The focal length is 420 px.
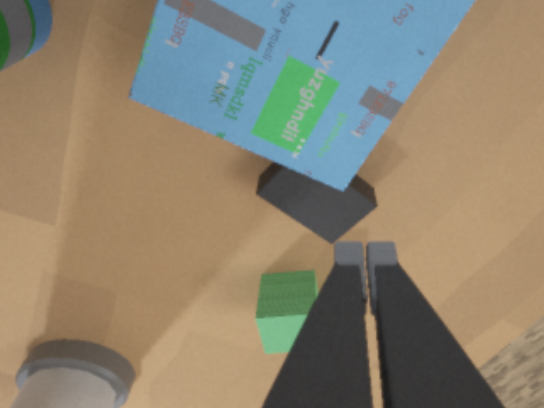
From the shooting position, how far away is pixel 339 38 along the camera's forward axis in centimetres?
14.7

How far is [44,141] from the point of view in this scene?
0.26 m

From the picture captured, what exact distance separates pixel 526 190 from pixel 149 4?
24.6 cm

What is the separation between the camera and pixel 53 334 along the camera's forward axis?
1.232ft

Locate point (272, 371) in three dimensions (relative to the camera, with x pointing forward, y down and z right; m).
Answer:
(0.393, 0.153, 0.003)

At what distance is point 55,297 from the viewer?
347mm

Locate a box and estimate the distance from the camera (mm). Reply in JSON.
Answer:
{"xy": [317, 200], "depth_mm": 246}

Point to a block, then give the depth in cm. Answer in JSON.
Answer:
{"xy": [283, 307], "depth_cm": 28.8}

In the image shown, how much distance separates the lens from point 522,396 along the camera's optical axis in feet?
5.21

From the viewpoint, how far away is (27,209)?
0.29 metres

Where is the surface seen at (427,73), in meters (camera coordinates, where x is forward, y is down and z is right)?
(0.214, -0.071, 0.086)

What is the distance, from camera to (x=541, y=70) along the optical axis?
20.6 cm

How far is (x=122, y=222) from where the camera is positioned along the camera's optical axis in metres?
0.30
